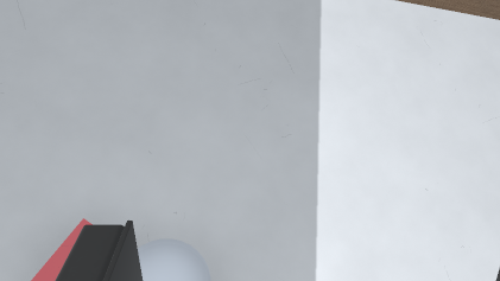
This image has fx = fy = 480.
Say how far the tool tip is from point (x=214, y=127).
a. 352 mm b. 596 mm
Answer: a
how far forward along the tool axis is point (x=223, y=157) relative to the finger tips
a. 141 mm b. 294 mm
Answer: b
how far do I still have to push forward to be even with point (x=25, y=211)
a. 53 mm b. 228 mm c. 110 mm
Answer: b
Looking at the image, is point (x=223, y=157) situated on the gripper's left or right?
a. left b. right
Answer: a
